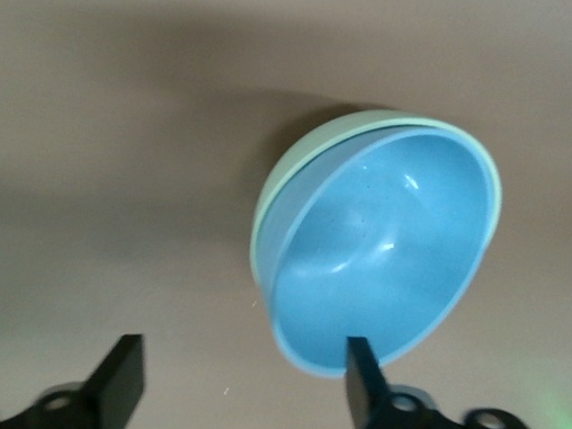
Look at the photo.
Using depth, how far is the green bowl at (280, 184) from the blue bowl at (386, 251)? Answer in m. Return JSON.
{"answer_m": 0.094}
In this image, is the blue bowl at (386, 251) narrower than 0.05 m? Return JSON.
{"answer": false}
Camera-wise, the blue bowl at (386, 251) or the green bowl at (280, 184), which is closer? Return JSON.
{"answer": "green bowl"}
